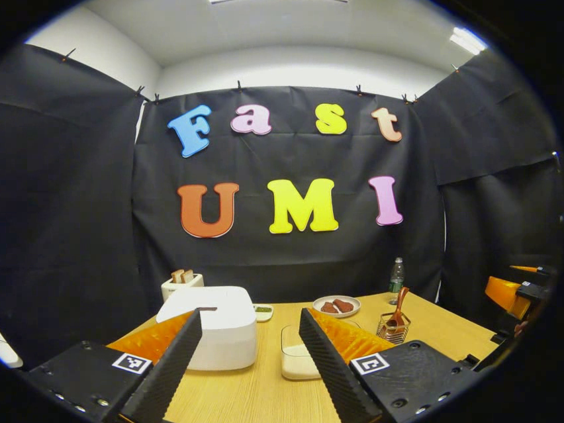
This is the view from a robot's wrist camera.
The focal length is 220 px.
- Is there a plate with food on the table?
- Yes, there is.
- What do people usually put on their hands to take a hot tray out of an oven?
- Oven mitts
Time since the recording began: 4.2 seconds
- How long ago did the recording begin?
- 4.2 seconds
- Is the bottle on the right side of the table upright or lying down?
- The bottle is upright.
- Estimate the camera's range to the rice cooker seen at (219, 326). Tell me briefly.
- Somewhere near 334 millimetres.
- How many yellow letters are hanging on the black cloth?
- Two letters
